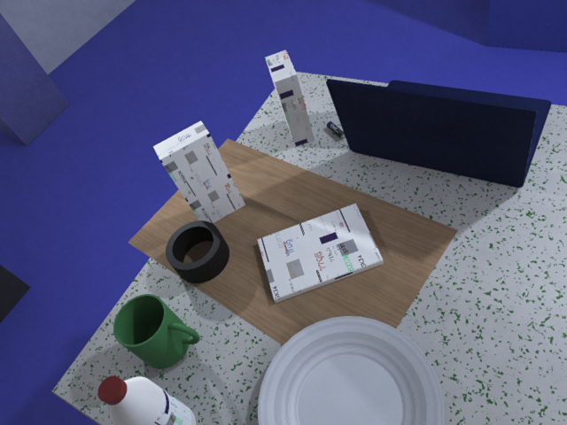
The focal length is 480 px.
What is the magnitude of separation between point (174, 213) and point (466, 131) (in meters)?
0.557

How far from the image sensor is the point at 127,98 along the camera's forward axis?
2.468 metres

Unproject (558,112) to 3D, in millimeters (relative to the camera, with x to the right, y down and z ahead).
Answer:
(498, -180, 861)

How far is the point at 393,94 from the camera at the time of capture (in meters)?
0.716

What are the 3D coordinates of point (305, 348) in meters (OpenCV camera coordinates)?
(0.032, 0.199, 0.696)

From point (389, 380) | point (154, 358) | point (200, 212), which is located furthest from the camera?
point (200, 212)

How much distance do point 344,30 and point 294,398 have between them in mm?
2068

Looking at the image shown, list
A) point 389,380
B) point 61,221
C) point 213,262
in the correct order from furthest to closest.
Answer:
1. point 61,221
2. point 213,262
3. point 389,380

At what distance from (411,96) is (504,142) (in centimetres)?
15.1

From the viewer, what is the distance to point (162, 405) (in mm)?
600

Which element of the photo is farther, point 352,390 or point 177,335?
point 177,335

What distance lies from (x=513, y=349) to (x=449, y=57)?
5.529 feet

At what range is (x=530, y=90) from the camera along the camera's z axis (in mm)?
1807

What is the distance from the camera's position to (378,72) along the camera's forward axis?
2094 millimetres

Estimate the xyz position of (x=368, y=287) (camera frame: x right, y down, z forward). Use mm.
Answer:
(133, 117, 746)

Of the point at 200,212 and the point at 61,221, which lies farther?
the point at 61,221

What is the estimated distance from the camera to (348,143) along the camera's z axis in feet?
2.970

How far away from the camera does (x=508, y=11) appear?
1.861 meters

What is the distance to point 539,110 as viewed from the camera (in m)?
0.860

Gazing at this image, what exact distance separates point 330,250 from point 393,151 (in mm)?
220

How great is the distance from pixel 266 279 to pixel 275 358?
150 millimetres

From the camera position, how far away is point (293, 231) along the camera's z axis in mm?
834
